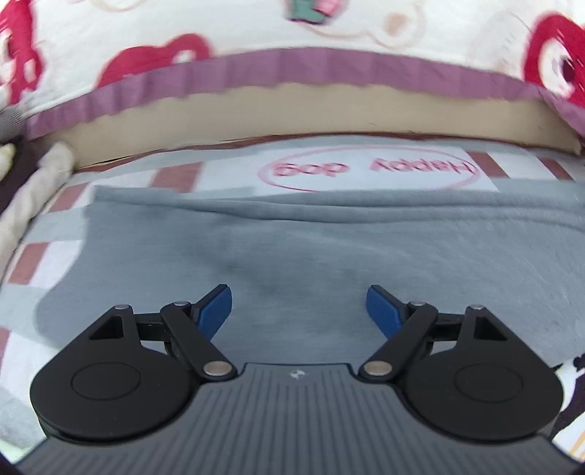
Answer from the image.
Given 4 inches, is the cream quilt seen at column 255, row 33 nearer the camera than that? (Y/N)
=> N.
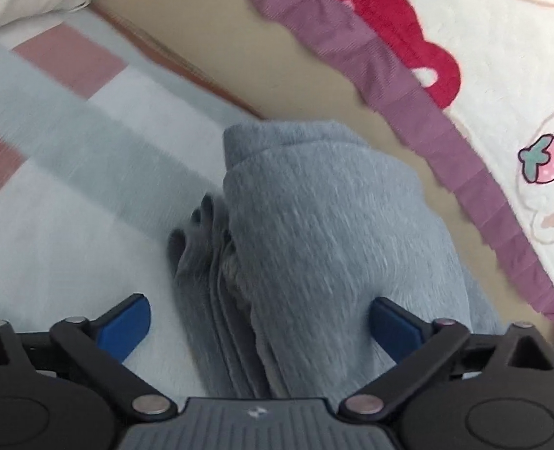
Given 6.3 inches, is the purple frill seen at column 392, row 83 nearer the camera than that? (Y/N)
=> N.
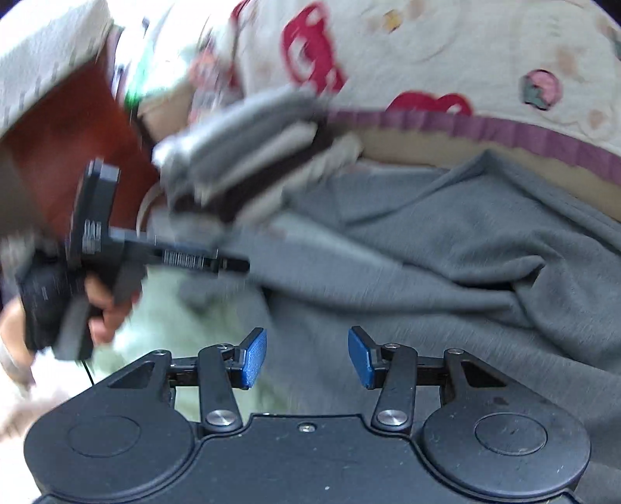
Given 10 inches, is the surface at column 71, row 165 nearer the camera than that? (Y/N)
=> N.
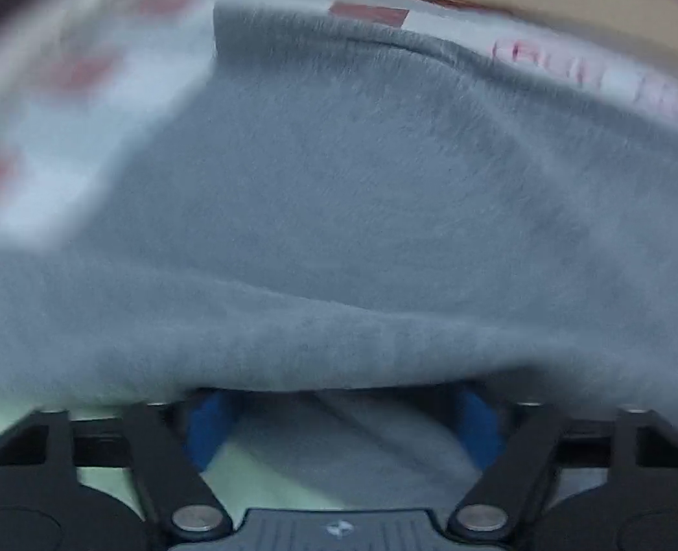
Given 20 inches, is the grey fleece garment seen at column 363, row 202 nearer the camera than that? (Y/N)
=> Y.
